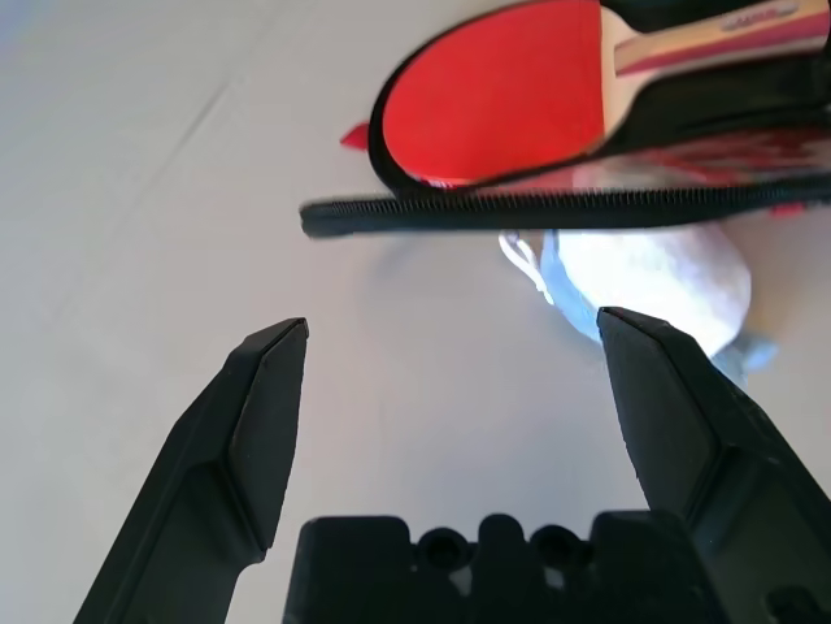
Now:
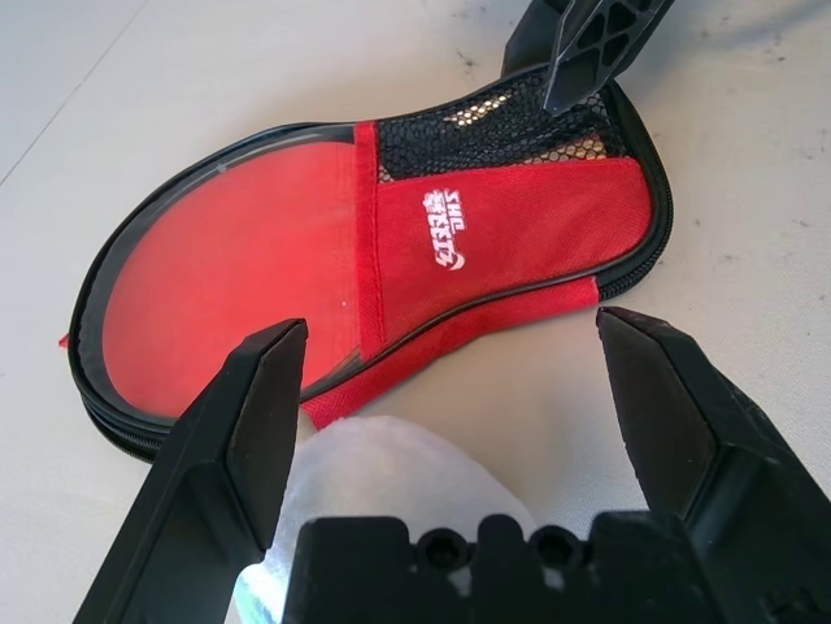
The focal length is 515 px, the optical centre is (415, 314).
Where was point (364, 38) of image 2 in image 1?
out of view
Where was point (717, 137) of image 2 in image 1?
out of view
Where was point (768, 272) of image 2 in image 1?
out of view
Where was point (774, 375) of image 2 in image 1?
out of view
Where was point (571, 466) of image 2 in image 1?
[749, 256]
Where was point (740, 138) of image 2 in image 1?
out of view
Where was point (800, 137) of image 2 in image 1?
out of view
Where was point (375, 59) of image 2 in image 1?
out of view
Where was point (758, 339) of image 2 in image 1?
out of view
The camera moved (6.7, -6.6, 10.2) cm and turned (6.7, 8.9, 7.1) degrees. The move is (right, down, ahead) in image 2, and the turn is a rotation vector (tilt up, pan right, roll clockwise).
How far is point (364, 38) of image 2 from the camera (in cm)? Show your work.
In image 1: out of view, so can't triangulate
Estimated depth ≈ 34.2 cm
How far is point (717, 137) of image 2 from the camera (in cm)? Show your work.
In image 1: out of view, so can't triangulate
Estimated depth ≈ 22.3 cm
